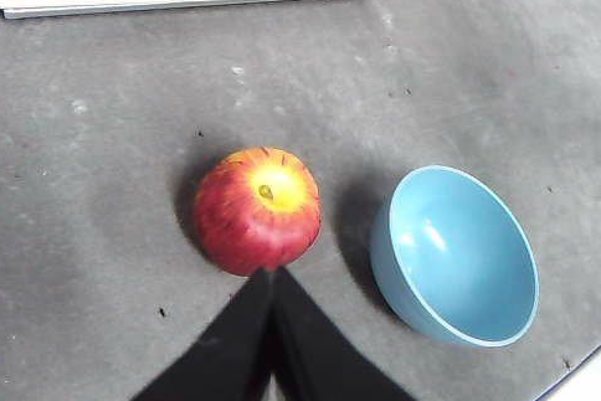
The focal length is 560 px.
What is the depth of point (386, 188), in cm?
44.6
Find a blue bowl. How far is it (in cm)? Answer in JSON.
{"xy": [452, 257], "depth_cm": 42.7}
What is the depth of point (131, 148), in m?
0.361
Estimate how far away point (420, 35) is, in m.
0.563
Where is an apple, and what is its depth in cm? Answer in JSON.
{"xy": [256, 204], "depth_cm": 30.5}
